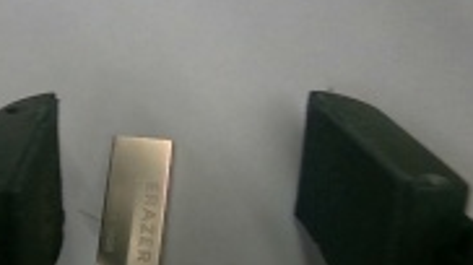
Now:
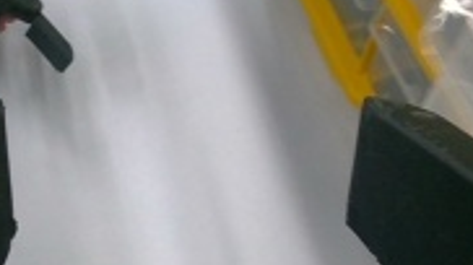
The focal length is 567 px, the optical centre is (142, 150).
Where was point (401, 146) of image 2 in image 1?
on the gripper
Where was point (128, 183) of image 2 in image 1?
out of view
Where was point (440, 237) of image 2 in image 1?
on the gripper
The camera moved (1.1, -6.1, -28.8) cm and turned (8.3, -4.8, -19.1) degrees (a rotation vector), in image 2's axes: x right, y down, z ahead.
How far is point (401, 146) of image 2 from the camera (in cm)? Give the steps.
Same point in image 1: it moves with the camera, so can't triangulate
Depth by eye ≈ 9.0 cm
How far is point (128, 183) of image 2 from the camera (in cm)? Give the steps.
Same point in image 1: out of view, so can't triangulate
Depth by eye ≈ 42.8 cm
